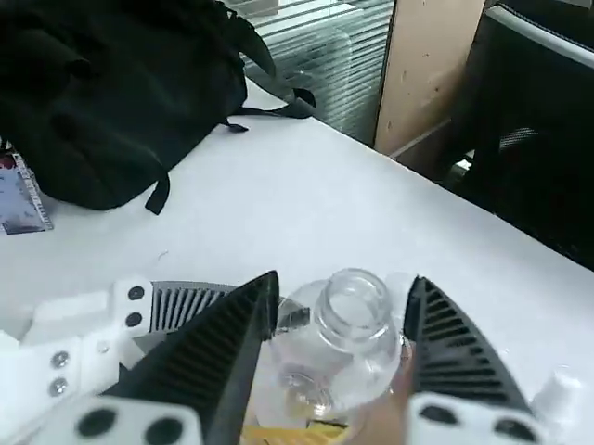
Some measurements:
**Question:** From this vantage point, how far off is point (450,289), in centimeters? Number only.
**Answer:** 44.6

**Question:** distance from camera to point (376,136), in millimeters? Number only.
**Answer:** 1187

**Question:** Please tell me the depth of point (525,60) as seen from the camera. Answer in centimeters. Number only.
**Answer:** 48.8

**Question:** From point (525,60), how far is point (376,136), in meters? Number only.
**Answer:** 0.702

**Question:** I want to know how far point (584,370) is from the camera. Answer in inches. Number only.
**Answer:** 15.0

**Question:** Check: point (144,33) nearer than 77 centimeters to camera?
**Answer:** yes

